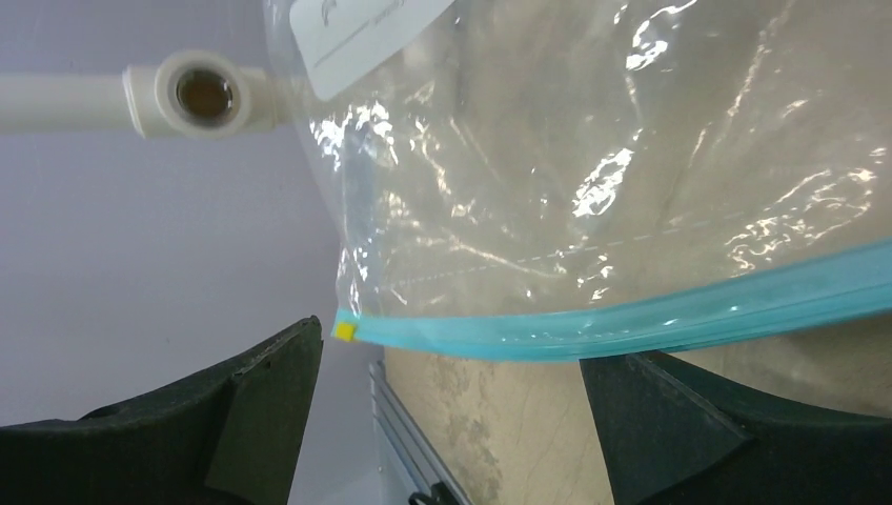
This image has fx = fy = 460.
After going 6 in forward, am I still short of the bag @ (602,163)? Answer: No
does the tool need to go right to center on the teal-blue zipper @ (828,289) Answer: Yes
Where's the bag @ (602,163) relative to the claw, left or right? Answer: Right
